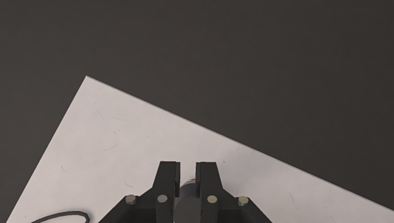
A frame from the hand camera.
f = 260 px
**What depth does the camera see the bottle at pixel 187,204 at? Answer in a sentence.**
From the look of it, the bottle at pixel 187,204 is 22.7 cm from the camera.

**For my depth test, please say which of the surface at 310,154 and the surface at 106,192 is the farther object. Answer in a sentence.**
Between the surface at 310,154 and the surface at 106,192, the one lying at greater depth is the surface at 310,154.

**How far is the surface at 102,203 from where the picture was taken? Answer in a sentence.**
The distance between the lens and the surface at 102,203 is 35.3 cm.

